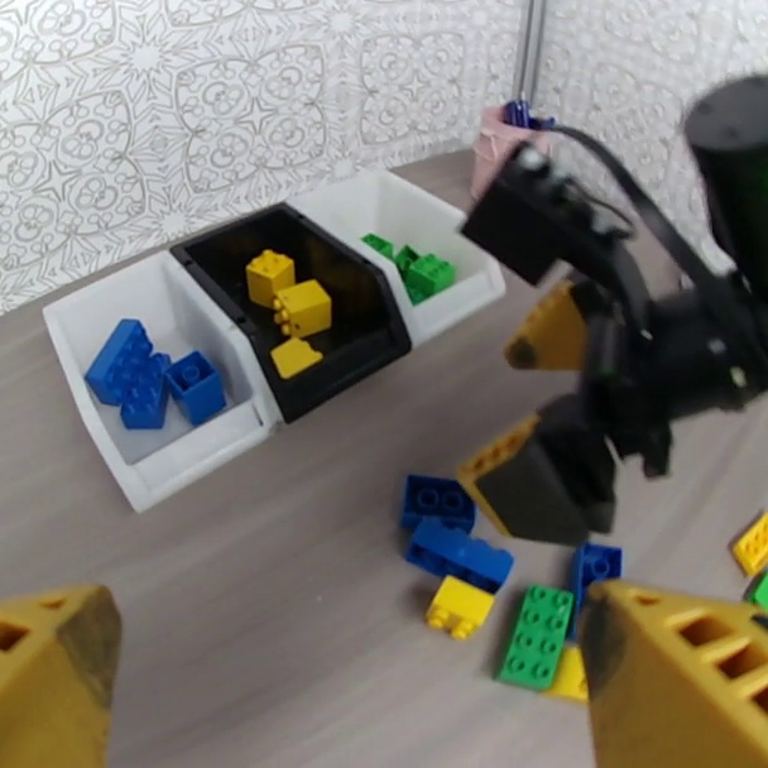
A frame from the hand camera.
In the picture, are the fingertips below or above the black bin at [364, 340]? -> Below.
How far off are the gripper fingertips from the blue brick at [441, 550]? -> Approximately 22.2 centimeters.
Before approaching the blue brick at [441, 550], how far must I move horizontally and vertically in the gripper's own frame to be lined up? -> 5.9 centimeters to the right and 14.8 centimeters down.
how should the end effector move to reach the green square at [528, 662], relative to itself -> 10.8 centimeters to the right, 18.3 centimeters down and 8.8 centimeters forward.
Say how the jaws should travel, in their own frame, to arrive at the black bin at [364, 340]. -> 1.9 centimeters to the right, 8.0 centimeters down and 30.4 centimeters forward.
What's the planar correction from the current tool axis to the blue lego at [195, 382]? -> 10.5 centimeters to the left and 9.8 centimeters down.
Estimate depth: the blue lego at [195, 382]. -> Approximately 37.6 centimeters.
